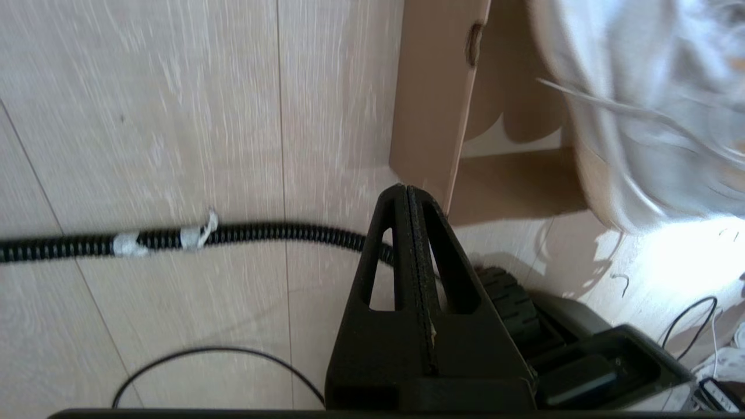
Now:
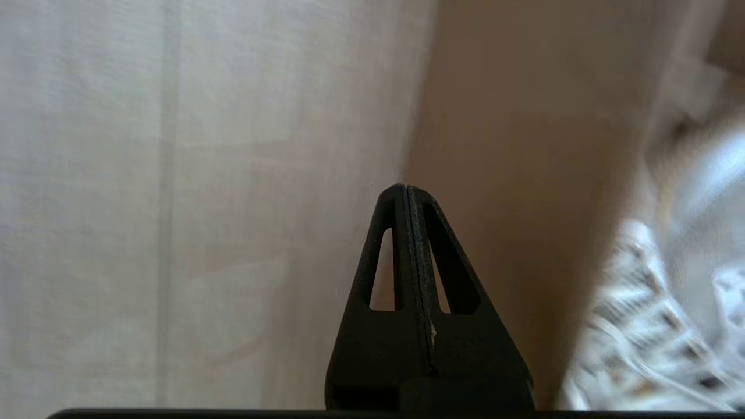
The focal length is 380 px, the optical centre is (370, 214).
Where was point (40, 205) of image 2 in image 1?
[274, 51]
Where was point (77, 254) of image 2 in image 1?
[289, 79]
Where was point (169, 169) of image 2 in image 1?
[334, 29]
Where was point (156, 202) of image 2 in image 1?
[326, 49]
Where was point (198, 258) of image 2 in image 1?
[345, 82]
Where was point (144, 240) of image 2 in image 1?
[319, 71]
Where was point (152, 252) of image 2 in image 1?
[323, 79]
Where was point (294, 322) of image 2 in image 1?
[390, 122]
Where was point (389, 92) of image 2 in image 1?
out of view
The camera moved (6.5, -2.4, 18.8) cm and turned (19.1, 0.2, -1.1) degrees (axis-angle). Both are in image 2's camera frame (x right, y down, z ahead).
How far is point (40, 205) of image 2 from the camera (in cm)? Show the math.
Match in image 1: (274, 51)
Lens distortion: small
Corrected for the turn = (274, 51) rotated by (-19.1, -0.2, 1.1) degrees = (282, 185)
Disparity in x = 282 − 40 = 242 px
Pixels from centre = 282 − 370 = -88 px
Depth = (focal length × move right − pixels from centre × move ahead) / disparity = (380 × 6.5 − (-88) × 18.8) / 242 = (2470 − (-1654.4)) / 242 = 4124.4 / 242 = 17.0 cm
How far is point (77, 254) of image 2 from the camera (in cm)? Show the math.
Match in image 1: (289, 79)
Lens distortion: small
Corrected for the turn = (289, 79) rotated by (-19.1, -0.2, 1.1) degrees = (294, 209)
Disparity in x = 294 − 77 = 217 px
Pixels from centre = 294 − 370 = -76 px
Depth = (focal length × move right − pixels from centre × move ahead) / disparity = (380 × 6.5 − (-76) × 18.8) / 217 = (2470 − (-1428.8)) / 217 = 3898.8 / 217 = 18.0 cm
